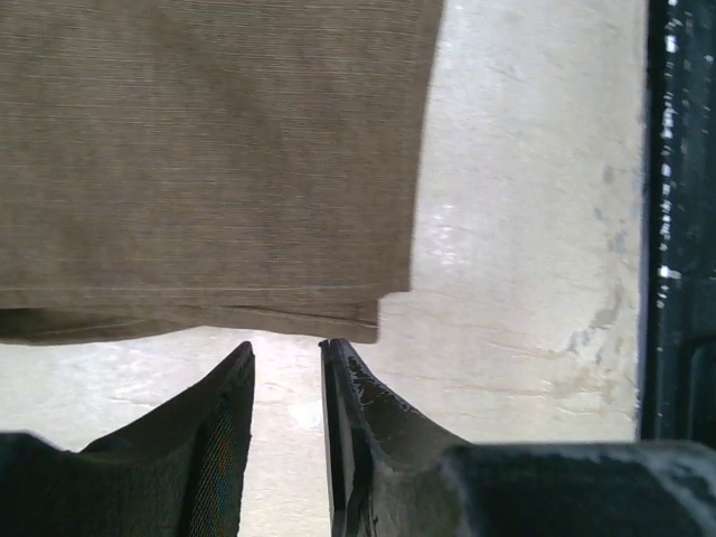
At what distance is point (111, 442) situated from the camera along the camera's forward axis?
72 millimetres

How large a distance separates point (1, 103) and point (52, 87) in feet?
0.066

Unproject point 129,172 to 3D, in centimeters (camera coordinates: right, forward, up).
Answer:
(-9.4, 18.9, 3.9)

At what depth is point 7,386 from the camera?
20.3 cm

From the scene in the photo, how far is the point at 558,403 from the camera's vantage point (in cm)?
26.5

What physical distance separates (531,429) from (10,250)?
265mm

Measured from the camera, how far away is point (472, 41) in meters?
0.215

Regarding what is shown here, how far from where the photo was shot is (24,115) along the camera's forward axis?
0.578 ft

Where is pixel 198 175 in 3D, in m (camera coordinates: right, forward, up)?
(-0.067, 0.197, 0.039)

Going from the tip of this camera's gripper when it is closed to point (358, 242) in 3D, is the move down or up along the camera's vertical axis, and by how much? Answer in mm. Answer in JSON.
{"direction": "up", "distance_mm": 38}

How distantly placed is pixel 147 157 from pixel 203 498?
0.515 feet

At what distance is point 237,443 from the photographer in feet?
0.334

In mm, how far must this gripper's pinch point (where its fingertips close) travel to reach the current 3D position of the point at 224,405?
55

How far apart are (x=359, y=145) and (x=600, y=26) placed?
12.3cm

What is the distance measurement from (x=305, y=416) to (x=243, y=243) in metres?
0.093

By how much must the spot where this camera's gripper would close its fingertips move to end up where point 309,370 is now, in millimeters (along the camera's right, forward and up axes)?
(-5, 85, -23)

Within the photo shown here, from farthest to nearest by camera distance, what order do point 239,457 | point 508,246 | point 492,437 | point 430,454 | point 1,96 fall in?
1. point 492,437
2. point 508,246
3. point 1,96
4. point 239,457
5. point 430,454

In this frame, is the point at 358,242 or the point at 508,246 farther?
the point at 508,246

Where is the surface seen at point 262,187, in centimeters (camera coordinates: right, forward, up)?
(-4.2, 20.5, 3.5)

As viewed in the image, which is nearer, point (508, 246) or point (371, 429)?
point (371, 429)

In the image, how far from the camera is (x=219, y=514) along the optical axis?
83 mm

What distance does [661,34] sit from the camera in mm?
232

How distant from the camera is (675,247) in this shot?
0.255 metres

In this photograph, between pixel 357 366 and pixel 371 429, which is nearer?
pixel 371 429

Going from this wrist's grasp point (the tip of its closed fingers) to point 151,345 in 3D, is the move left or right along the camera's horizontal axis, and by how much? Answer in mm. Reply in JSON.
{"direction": "left", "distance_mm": 76}

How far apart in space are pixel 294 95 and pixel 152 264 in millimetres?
94

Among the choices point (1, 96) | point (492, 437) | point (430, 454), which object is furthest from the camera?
point (492, 437)
